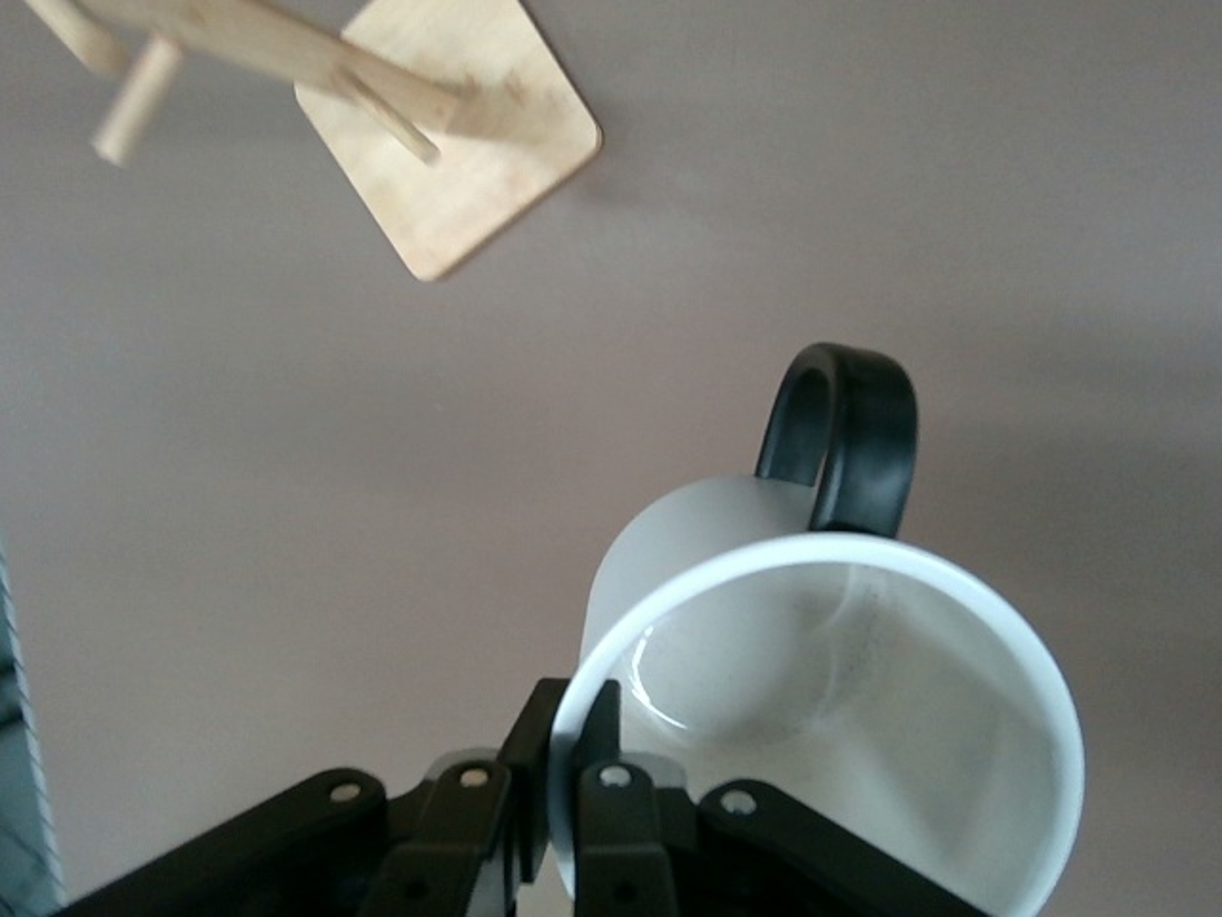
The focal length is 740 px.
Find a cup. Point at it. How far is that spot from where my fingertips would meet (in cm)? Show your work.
Where the fingertips would meet: pixel (570, 746), depth: about 16.4 cm
Cup: pixel (799, 650), depth: about 19.9 cm
Forward = object depth - fingertip depth = 19.9 - 16.4 = 3.5 cm
Right of the fingertips: about 5.9 cm
Down from the fingertips: about -1.3 cm
Straight-line distance = sqrt(forward^2 + right^2 + down^2) = sqrt(3.5^2 + 5.9^2 + (-1.3)^2) = 7.0 cm
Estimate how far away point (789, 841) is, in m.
0.100
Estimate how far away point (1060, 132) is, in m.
0.408
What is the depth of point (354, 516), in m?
0.583
